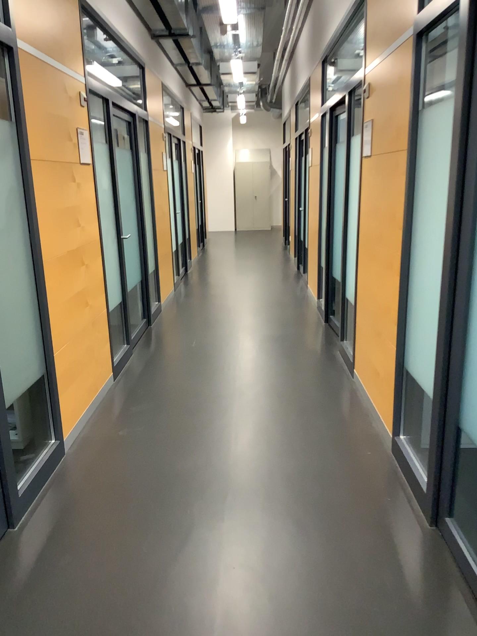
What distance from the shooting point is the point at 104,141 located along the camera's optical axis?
3795 mm

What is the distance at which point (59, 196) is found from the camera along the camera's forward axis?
2893mm

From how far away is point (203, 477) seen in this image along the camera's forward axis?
265cm

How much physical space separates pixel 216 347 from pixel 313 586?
2800 mm

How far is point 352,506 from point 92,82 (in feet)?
9.90

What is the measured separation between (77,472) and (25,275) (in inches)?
41.2

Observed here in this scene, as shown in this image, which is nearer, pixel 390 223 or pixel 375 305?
pixel 390 223

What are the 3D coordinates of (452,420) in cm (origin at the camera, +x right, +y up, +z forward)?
(83, -42, 204)

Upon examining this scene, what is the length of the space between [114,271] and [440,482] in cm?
284

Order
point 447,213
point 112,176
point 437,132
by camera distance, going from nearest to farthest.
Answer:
point 447,213
point 437,132
point 112,176

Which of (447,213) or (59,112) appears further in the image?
(59,112)

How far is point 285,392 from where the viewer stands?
12.1 ft

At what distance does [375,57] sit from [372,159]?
0.59m

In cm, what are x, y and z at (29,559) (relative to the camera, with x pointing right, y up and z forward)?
(-83, -99, 210)

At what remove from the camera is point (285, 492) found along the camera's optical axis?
2.51 m

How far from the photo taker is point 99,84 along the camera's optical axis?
11.9 feet

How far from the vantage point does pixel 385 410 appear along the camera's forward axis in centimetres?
304

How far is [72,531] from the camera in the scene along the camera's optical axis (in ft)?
7.45

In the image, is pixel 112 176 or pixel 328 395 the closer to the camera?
pixel 328 395

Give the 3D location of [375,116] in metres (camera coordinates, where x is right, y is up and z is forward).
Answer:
(0.81, 1.15, 3.10)

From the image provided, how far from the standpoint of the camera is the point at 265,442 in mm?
2996

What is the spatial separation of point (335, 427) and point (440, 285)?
1422mm

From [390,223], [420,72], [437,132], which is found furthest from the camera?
[390,223]
